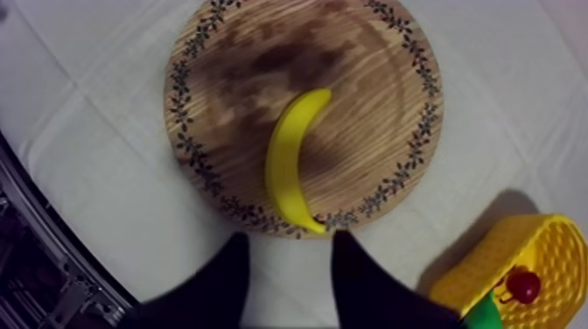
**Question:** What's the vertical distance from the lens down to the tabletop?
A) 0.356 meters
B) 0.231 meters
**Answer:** A

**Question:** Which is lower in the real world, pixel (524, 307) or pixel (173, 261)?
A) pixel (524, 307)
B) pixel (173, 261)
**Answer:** B

